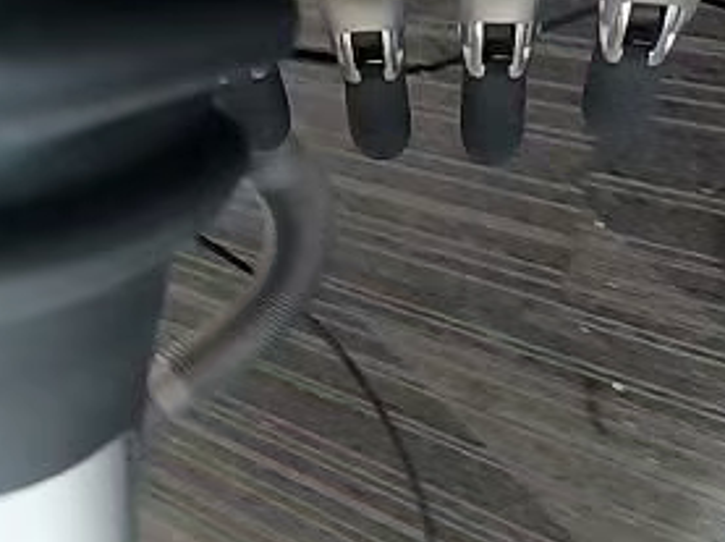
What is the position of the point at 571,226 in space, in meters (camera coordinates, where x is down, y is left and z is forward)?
(-0.037, -0.179, 0.690)

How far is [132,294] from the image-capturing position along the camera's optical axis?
0.065 m

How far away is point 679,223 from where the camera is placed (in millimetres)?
638

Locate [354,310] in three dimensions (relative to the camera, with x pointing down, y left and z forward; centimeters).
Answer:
(4.1, 0.7, 84.4)

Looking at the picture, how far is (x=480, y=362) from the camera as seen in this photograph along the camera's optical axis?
2.550 ft

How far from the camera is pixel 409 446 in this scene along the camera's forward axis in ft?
2.791

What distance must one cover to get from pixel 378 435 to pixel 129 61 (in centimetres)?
83.7

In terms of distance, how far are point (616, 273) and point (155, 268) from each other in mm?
654

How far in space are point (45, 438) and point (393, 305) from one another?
2.469ft

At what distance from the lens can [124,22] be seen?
0.054 m

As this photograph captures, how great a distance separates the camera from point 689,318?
0.653m

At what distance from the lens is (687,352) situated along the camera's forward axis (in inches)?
26.03

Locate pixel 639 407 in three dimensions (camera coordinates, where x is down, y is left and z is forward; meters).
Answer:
(0.118, -0.239, 0.698)

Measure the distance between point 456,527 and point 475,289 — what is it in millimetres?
260

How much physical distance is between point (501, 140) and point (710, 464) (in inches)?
22.67

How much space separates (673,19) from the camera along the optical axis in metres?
0.160

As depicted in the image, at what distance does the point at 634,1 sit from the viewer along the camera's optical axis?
0.153 m
